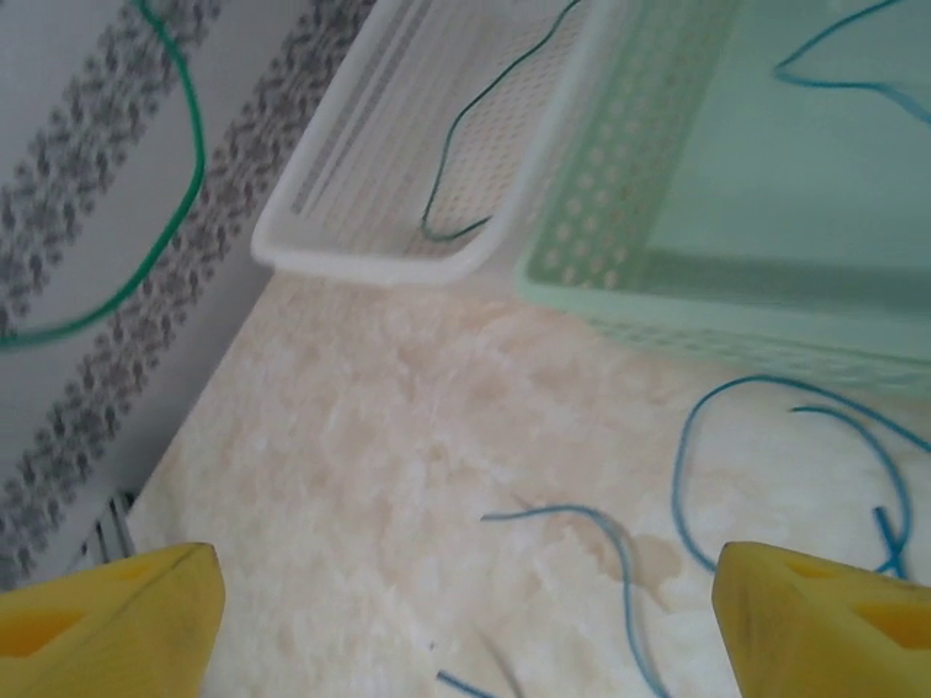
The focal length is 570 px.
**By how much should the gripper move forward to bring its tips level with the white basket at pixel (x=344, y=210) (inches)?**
15.6 in

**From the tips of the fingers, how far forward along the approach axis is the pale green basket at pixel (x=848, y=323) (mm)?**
84 mm

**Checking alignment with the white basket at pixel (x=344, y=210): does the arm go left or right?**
Left

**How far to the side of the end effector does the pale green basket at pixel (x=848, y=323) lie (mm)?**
Right: 112 mm

